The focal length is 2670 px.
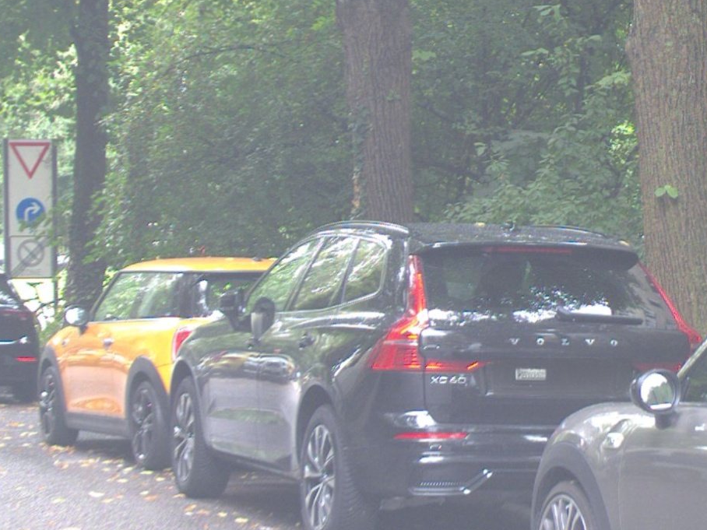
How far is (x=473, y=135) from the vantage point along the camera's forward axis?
1345 inches

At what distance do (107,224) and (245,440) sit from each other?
18.6 meters

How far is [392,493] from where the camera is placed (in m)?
12.8

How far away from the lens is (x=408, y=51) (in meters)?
22.4

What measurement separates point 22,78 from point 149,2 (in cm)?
256

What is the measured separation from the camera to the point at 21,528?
13.9 metres

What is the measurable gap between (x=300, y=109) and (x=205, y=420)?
12276 millimetres

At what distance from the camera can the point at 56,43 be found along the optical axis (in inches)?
1330

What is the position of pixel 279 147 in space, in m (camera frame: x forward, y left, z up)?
(28.70, 0.80, 1.26)

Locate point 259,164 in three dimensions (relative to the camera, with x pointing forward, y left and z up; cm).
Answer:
(2864, 101, 107)

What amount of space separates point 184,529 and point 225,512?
1.02 metres

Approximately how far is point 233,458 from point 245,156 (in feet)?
43.1

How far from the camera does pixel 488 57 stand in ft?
91.4

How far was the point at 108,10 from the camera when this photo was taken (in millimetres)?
33576

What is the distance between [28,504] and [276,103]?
1261 cm

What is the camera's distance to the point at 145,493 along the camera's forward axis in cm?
1601

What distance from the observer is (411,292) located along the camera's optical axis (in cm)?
1287

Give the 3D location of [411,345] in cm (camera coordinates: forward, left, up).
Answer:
(1267, -28, -38)
